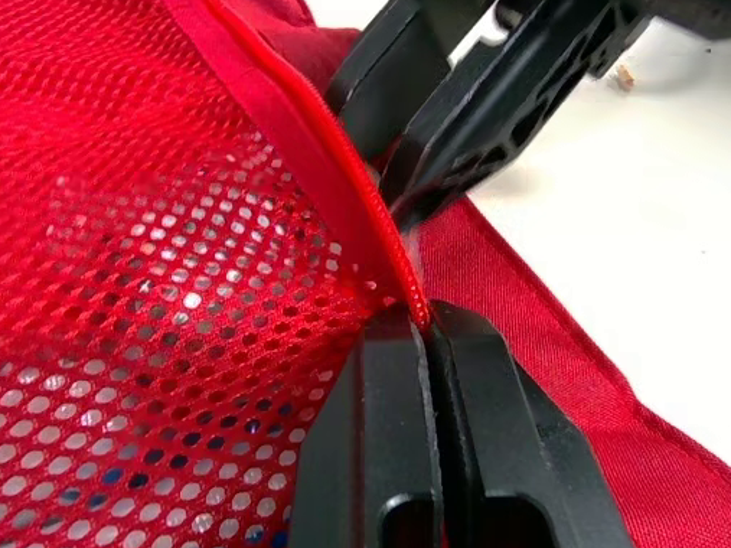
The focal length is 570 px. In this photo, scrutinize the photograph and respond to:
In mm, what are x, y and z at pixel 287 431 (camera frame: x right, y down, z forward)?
(-13, 26, 93)

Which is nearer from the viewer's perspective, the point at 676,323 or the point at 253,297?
the point at 253,297

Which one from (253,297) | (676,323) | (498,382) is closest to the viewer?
(498,382)

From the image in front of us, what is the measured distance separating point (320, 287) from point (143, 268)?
3.3 cm

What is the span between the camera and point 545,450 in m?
0.06

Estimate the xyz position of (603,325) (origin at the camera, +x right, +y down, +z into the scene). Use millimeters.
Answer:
(57, 12, 136)

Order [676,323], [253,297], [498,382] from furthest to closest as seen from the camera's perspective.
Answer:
1. [676,323]
2. [253,297]
3. [498,382]

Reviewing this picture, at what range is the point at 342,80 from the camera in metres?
0.12

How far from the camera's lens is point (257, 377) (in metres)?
0.10

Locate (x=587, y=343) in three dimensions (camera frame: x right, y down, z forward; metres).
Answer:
(0.050, 0.016, 0.128)

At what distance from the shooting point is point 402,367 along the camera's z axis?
0.07 m

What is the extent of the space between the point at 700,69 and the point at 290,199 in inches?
6.58

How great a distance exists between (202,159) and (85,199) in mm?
24

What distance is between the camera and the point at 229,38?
0.418 ft

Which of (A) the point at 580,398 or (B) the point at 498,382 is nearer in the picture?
(B) the point at 498,382

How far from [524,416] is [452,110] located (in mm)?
69

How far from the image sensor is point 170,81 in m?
0.13

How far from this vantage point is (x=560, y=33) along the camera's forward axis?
11.5 centimetres

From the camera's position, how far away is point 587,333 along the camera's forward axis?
13.0 cm

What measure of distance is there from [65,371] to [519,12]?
0.13 metres

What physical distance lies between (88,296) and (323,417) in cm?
5.9

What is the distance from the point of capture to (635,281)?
0.14m

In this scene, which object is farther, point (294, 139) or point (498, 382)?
point (294, 139)
